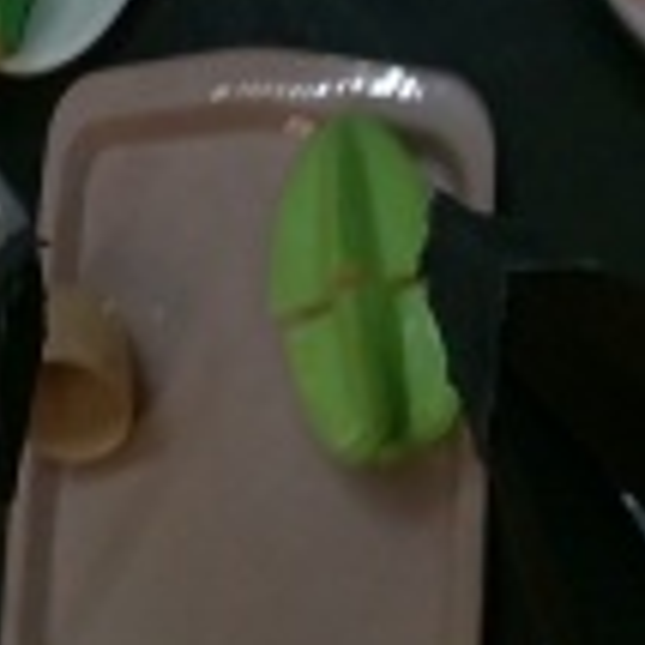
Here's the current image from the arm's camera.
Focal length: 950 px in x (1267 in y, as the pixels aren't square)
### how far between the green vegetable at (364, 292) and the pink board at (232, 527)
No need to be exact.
It comes to 0.08m.

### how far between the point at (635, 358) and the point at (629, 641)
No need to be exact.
It comes to 0.03m.

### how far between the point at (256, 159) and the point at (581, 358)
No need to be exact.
It comes to 0.19m.

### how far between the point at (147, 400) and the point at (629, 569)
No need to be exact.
It comes to 0.19m.

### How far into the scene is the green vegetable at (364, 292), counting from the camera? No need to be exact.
The camera is 0.23m from the green vegetable at (364, 292).

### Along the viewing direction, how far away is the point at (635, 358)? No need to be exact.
About 0.10m.

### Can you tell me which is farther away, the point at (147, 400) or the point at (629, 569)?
The point at (147, 400) sits farther back.

